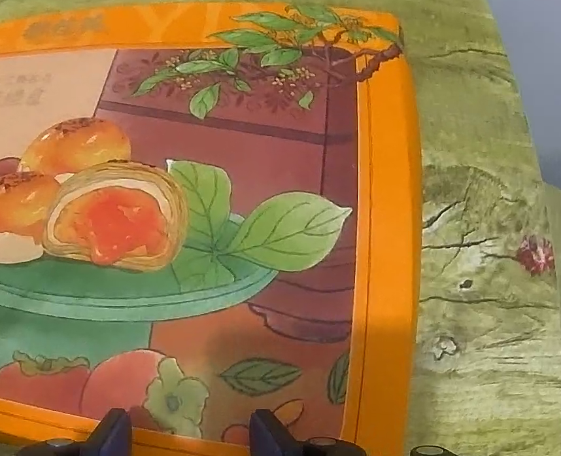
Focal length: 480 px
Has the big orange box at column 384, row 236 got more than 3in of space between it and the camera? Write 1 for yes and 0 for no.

1

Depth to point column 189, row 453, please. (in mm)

156mm, roughly.

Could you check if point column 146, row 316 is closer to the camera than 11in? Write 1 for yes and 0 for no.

1

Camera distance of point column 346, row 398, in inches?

Roughly 6.5in from the viewpoint.

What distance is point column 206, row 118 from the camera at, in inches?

I'd estimate 9.1in.

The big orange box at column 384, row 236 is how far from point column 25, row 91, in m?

0.208m or so.

